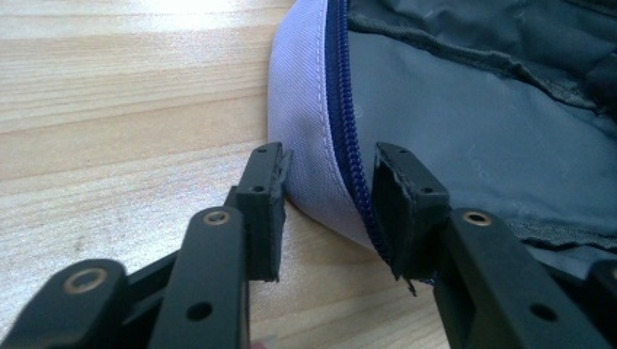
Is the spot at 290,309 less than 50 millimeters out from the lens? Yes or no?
no
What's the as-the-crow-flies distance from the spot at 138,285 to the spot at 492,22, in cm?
About 19.6 centimeters.
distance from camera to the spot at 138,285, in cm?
Roughly 6.1 centimeters from the viewpoint.
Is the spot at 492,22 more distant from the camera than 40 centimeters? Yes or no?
no
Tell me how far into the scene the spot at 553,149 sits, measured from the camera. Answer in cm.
About 16.0 centimeters from the camera.
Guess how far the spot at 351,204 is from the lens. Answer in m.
That's 0.082 meters.
